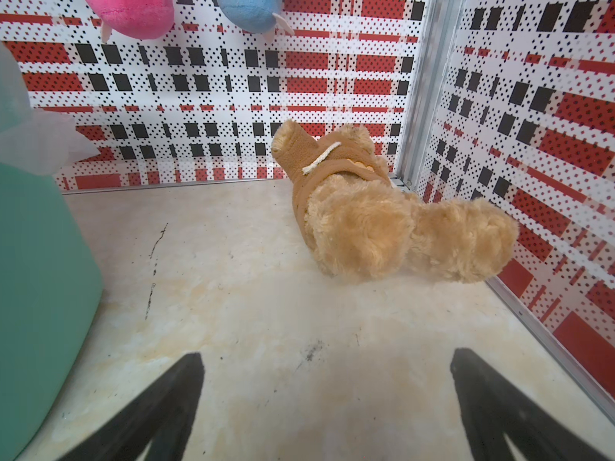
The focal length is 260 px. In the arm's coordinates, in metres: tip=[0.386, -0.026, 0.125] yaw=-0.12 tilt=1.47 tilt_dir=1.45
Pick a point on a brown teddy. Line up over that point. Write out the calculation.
Brown teddy: at (372, 223)
Spot straight below the gripper: below the image
Error right in the image ≈ 0.029 m
Error up in the image ≈ 0.085 m
Image right, in the arm's axes = (cos(yaw), sin(yaw)) = (cos(-0.12), sin(-0.12)) = (0.993, -0.120)
Image up, in the arm's axes = (-sin(yaw), cos(yaw)) = (0.120, 0.993)
Move = error right × image right + error up × image up = 0.029 × (0.993, -0.120) + 0.085 × (0.120, 0.993) = (0.039, 0.081) m
Goal = tip + move = (0.386, -0.026) + (0.039, 0.081) = (0.425, 0.055) m
Length of the move = √(0.039² + 0.081²) = 0.090 m
Lined up to begin with (within 0.02 m)? 0.090 ≥ 0.02, so no
